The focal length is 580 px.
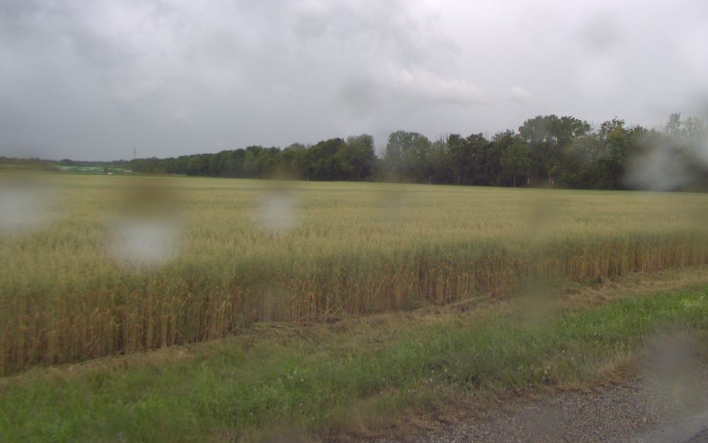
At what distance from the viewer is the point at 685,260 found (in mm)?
13317

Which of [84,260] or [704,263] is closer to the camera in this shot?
[84,260]

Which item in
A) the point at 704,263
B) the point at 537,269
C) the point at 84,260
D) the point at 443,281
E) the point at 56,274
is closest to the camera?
the point at 56,274

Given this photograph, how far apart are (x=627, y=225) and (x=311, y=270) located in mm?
8677

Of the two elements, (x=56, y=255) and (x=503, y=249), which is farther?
(x=503, y=249)

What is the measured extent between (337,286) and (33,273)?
364 centimetres

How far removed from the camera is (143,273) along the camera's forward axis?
652 cm

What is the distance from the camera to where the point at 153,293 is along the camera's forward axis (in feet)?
22.3

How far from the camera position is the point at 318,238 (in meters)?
9.13

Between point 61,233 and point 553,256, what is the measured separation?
824 centimetres

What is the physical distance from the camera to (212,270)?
270 inches

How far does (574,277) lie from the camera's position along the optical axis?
421 inches

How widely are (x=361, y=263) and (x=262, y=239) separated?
1.94 metres

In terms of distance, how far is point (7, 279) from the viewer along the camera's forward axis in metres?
6.03

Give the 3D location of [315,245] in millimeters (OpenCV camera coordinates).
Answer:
(-528, 329, 8457)

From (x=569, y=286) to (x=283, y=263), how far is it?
17.6 ft

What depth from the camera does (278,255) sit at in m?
7.66

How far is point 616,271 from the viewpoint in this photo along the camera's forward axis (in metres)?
11.4

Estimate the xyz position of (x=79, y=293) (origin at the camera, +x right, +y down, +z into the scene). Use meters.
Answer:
(-2.77, 0.69, 6.32)

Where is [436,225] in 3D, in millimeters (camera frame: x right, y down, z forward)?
(1765, 79, 12179)

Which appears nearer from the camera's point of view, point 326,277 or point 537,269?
point 326,277

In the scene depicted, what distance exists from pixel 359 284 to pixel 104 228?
4439 mm

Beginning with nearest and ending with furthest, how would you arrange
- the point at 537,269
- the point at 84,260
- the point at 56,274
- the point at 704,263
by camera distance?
the point at 56,274, the point at 84,260, the point at 537,269, the point at 704,263
